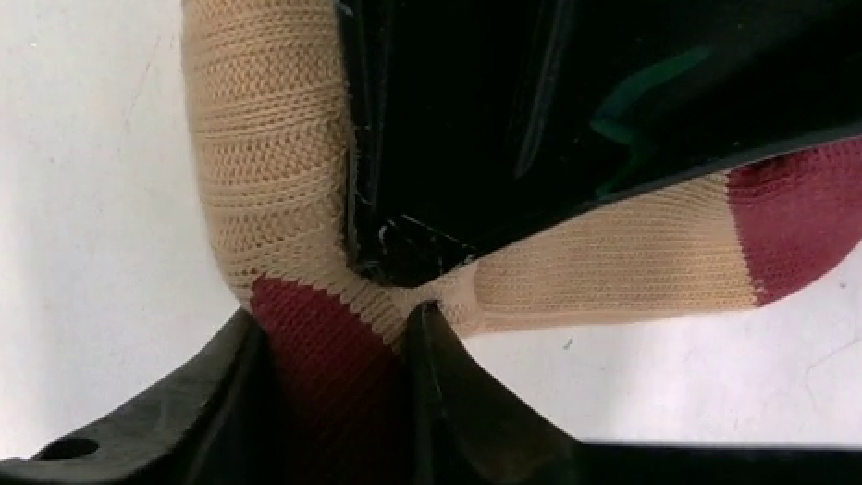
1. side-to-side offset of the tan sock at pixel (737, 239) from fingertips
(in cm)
right: 8.5
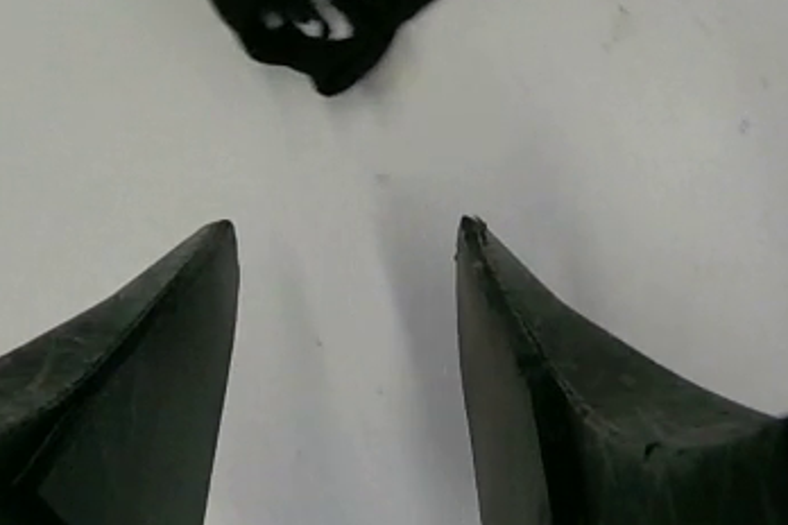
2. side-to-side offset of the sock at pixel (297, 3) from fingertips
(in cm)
left: 1.1
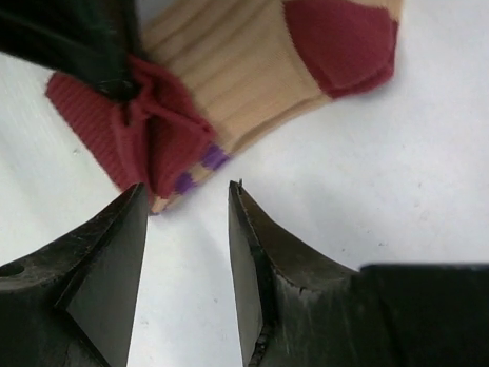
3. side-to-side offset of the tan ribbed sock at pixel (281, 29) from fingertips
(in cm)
right: 4.3
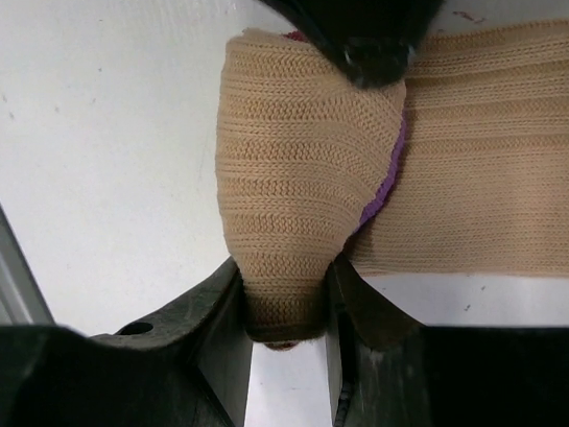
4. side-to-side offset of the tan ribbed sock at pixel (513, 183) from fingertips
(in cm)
right: 6.7
